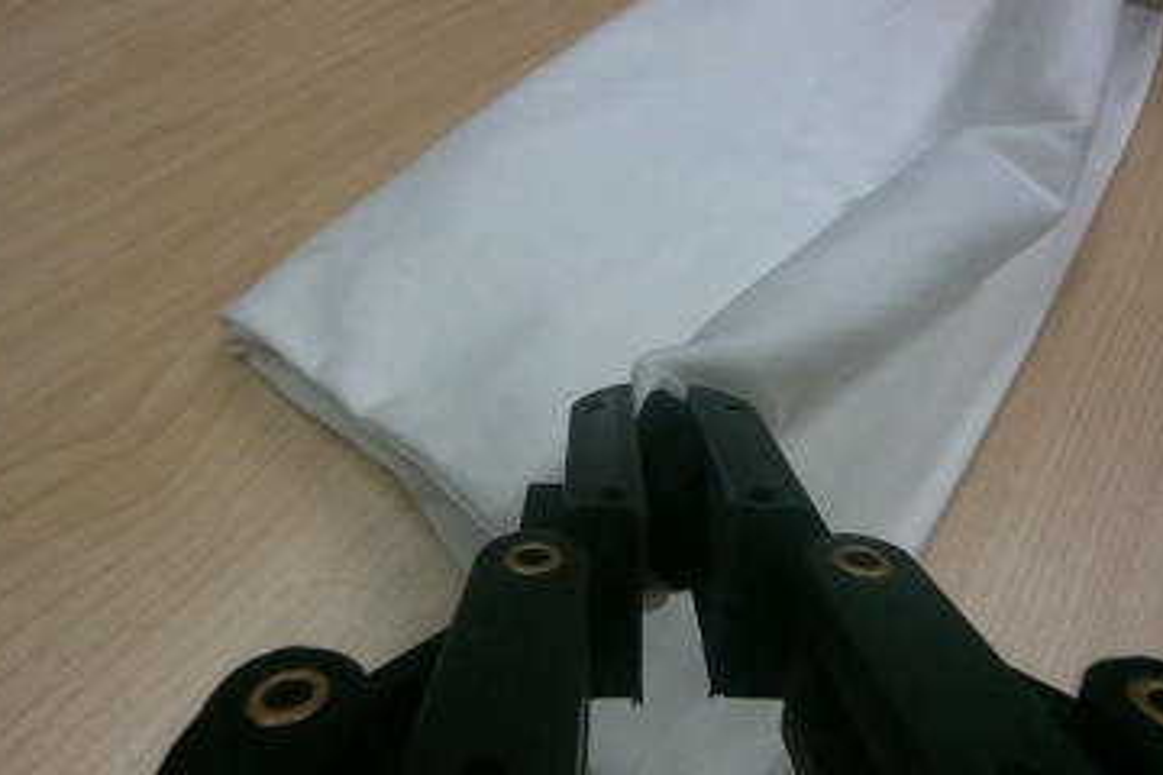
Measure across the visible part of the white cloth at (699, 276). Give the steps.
Actual size ≈ 23.6 cm
Edge pixels: (252, 289), (1063, 266)
Apparent size = √((1063 − 252)² + (289 − 266)²) = 811 px
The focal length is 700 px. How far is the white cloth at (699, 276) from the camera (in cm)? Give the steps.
Distance from the camera = focal length × actual size / apparent size = 700 × 23.6 / 811 = 20.4 cm
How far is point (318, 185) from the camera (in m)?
0.236
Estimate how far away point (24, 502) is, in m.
0.168
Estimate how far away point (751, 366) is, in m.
0.152
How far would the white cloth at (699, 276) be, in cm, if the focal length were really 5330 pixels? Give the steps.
Distance from the camera = focal length × actual size / apparent size = 5330 × 23.6 / 811 = 155.1 cm
